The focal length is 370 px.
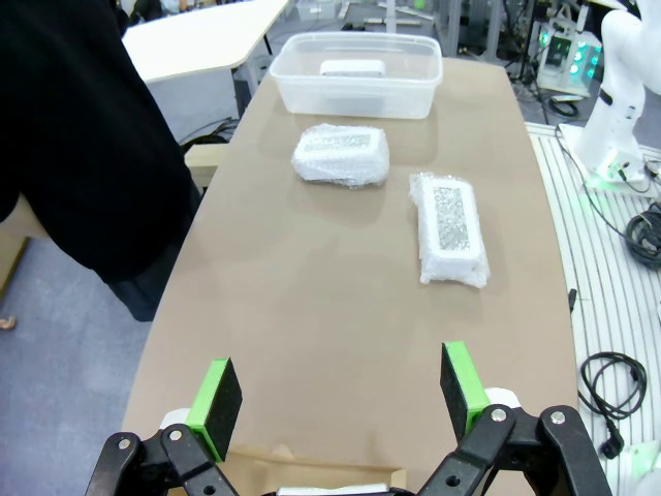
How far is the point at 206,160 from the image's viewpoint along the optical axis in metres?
1.70

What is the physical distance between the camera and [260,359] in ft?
1.52

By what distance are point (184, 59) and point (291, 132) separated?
1.865ft

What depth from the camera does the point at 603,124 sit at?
0.67 m

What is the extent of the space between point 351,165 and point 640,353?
64.8cm

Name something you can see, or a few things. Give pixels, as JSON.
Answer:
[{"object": "clear tub", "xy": [356, 98]}]

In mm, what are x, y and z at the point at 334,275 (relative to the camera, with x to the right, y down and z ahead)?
(1, 31, 525)

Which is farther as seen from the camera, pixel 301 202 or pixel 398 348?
pixel 301 202

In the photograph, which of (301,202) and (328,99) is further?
(328,99)

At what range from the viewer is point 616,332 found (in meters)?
0.56

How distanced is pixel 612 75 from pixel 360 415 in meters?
0.83

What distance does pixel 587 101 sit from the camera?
2186mm

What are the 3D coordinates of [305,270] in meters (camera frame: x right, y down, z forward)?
(-0.041, 0.024, 0.533)

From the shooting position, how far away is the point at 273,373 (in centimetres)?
45.3

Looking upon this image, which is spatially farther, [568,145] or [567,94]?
[567,94]

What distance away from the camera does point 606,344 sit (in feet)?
1.80

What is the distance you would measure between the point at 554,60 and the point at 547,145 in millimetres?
1906

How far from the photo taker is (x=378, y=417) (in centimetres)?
41.3
